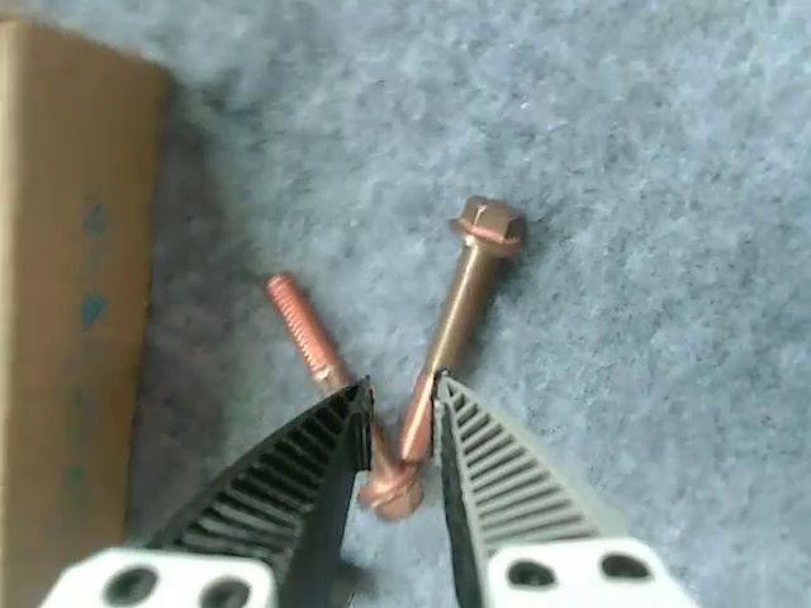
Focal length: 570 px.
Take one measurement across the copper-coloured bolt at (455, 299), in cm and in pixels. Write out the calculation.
Physical size ≈ 6.3 cm
Opposite edges: (408, 407), (500, 201)
Size in pixels = sqrt((500 - 408)^2 + (407 - 201)^2) = 226 px
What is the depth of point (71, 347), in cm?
13.8
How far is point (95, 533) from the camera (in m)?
0.170
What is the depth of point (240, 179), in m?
0.155
